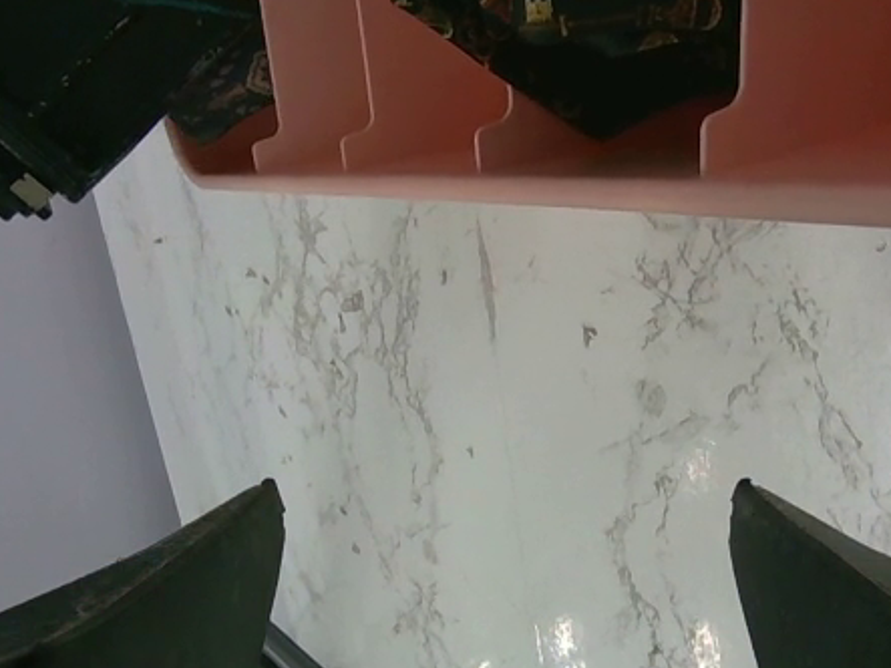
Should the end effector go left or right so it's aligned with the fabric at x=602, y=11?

right

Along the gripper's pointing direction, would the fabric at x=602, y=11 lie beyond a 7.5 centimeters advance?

no

